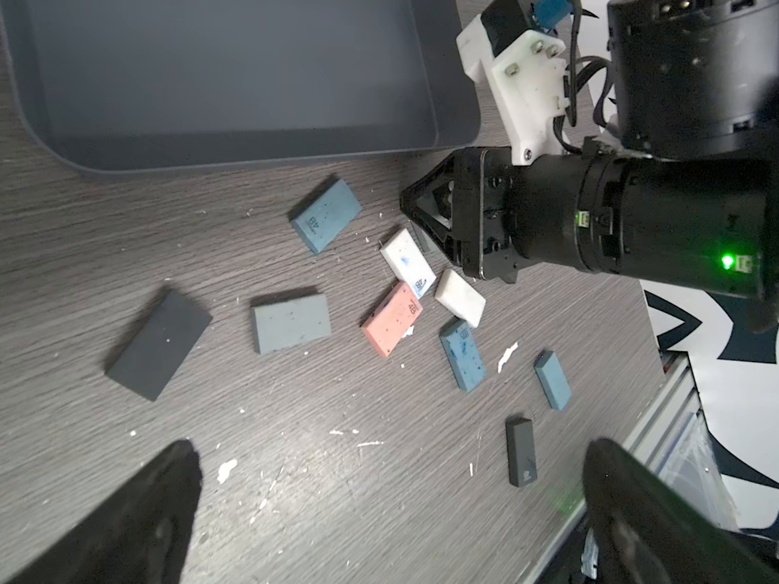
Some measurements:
Question: the black eraser at pixel (152, 357) less than 250 millimetres from the end effector fingertips
Reply YES or NO.
Answer: YES

Question: Find the left/right offset of the blue eraser at pixel (335, 207) relative to the tips of the gripper.
Answer: It comes to 31 millimetres to the left.

Question: How far ahead, along the approach direction, is the blue eraser at pixel (335, 207) from the gripper fingers?
Answer: 181 millimetres in the pointing direction.

Question: For alignment with the salmon eraser at pixel (399, 309), is a left correction of the hand required? Reply YES or NO.
Answer: NO

Question: 80 millimetres forward along the gripper axis — would that still leave it short of the salmon eraser at pixel (399, 309)? Reply YES or NO.
Answer: YES

